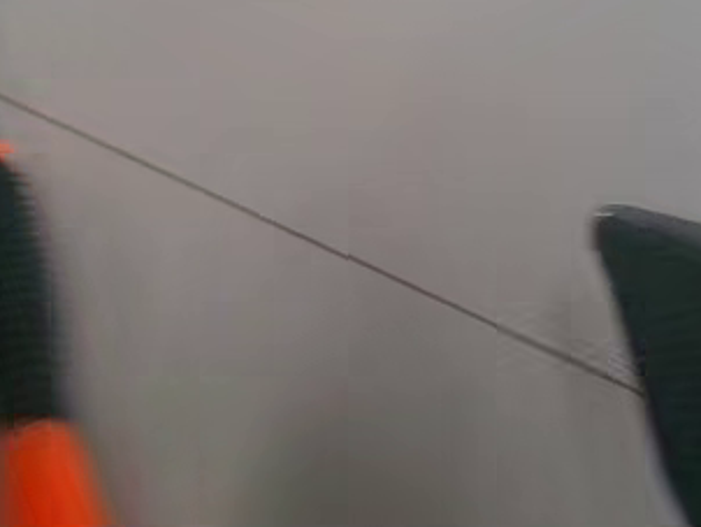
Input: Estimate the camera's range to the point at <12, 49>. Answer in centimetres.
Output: 15.3 centimetres.
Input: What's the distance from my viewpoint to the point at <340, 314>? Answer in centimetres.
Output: 13.4 centimetres.
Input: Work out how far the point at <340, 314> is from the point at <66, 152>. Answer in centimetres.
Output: 5.1 centimetres.
